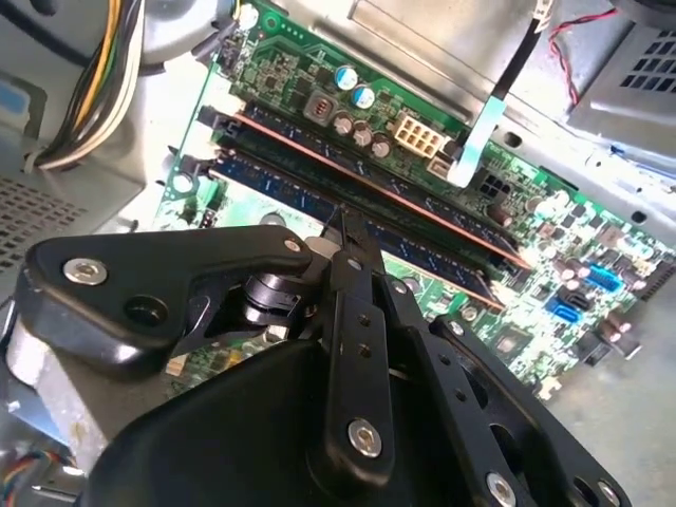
Operator: How far does the camera sit from point (x=56, y=128) (cm)?
Robot: approximately 17.9 cm
Operator: Say how far point (x=397, y=361) is from point (x=458, y=306). (Unit: cm)
Robot: approximately 13.4 cm
Operator: What's the z-distance of point (x=397, y=361) from the camera (cm)?
Robot: approximately 9.9 cm
Operator: Can you tell if point (x=397, y=91) is more than 20 cm away from the camera?
Robot: no
